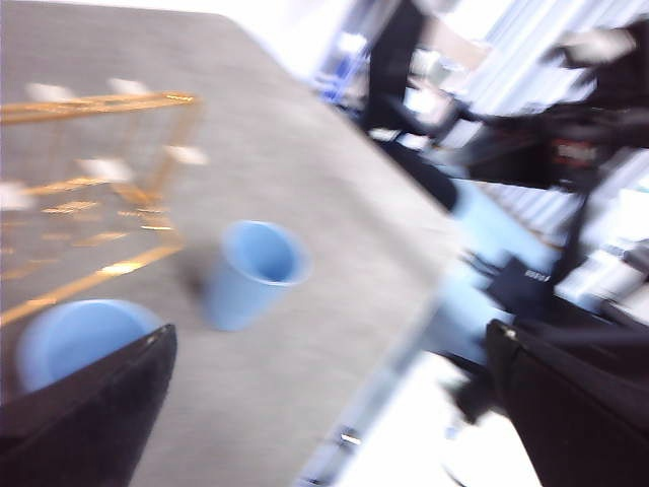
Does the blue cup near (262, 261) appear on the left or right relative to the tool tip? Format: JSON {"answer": "left"}
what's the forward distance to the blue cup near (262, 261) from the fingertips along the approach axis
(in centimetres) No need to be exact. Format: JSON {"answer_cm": 35}
